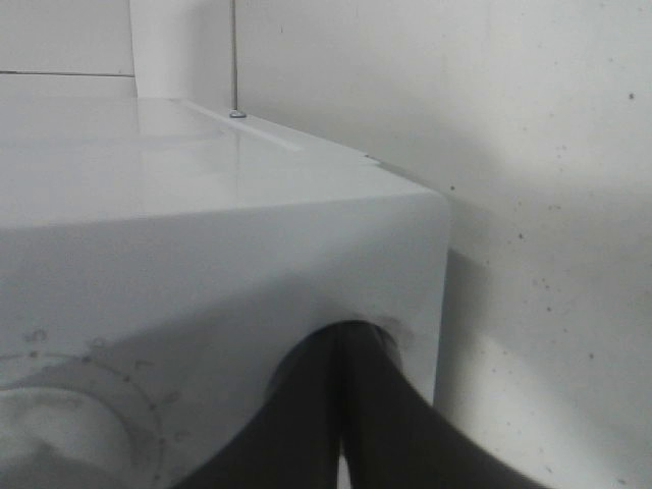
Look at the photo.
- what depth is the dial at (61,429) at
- 8.3 centimeters
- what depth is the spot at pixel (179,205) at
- 9.9 centimeters
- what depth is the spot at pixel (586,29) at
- 10.5 centimeters
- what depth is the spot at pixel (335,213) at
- 10.8 centimeters
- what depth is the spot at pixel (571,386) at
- 11.1 centimeters
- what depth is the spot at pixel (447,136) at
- 14.6 centimeters
